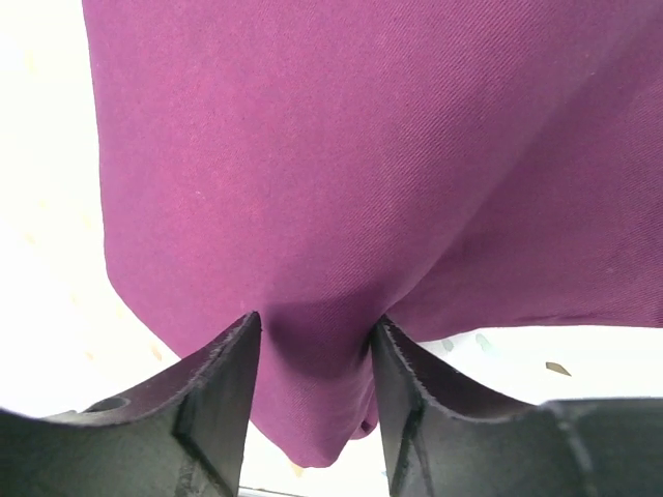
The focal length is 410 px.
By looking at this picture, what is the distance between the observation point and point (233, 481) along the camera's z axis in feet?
0.34

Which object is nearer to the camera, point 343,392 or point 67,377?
point 343,392

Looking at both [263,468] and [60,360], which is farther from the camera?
[60,360]

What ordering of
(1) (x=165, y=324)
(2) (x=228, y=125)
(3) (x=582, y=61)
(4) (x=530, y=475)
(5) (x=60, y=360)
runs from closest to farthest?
1. (4) (x=530, y=475)
2. (3) (x=582, y=61)
3. (2) (x=228, y=125)
4. (1) (x=165, y=324)
5. (5) (x=60, y=360)

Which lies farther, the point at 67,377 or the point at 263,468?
the point at 67,377

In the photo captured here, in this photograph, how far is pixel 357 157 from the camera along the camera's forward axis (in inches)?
4.35

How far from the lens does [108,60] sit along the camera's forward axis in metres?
0.16

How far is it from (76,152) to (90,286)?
122mm

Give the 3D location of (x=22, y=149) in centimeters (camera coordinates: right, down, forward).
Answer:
(-25.9, -8.4, 32.7)

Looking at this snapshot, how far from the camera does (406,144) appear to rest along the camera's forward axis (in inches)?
4.04

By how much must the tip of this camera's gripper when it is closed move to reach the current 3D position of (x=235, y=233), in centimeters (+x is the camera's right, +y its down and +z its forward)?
(-3.0, -3.1, 0.4)

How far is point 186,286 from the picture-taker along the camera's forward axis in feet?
0.61

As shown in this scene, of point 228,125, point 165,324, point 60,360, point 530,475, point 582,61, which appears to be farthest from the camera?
point 60,360

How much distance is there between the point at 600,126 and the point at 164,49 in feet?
0.48

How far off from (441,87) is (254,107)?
61mm

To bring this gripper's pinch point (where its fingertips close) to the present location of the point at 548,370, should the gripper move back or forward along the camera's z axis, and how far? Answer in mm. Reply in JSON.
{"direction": "forward", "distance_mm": 19}

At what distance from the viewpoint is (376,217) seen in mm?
113

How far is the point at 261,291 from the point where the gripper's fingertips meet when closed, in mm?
23

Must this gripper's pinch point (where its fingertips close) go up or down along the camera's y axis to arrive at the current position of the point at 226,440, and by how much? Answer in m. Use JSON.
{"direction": "down", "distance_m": 0.021}

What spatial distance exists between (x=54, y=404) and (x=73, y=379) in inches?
1.38

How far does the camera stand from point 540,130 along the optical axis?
11.2 centimetres

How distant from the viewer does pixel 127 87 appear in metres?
0.16

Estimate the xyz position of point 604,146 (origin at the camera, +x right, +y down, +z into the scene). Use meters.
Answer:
(0.079, -0.031, 0.119)

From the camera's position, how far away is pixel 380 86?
0.10 m

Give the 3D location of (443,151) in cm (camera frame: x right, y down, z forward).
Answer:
(2.7, -2.5, 10.1)

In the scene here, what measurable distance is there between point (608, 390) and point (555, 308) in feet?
0.14

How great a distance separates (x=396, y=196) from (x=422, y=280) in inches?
2.03
